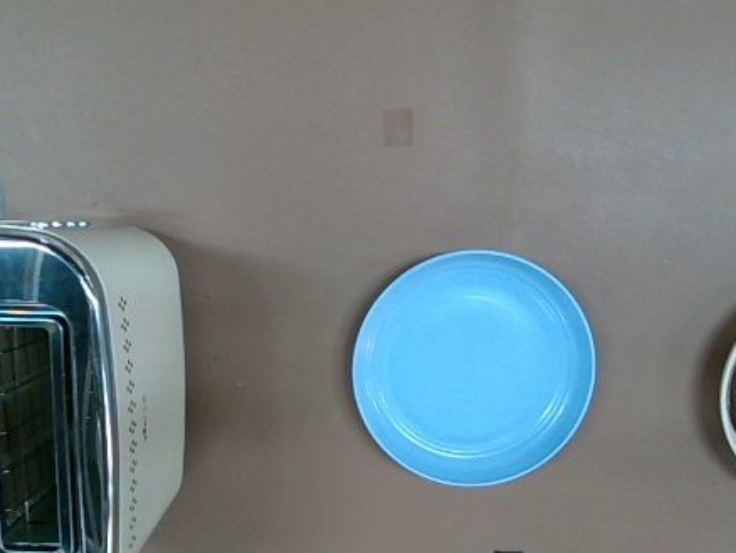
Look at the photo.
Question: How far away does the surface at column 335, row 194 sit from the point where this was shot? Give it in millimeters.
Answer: 537

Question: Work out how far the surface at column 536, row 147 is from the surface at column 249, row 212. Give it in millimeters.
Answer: 239

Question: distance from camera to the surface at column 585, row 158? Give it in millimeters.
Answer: 540

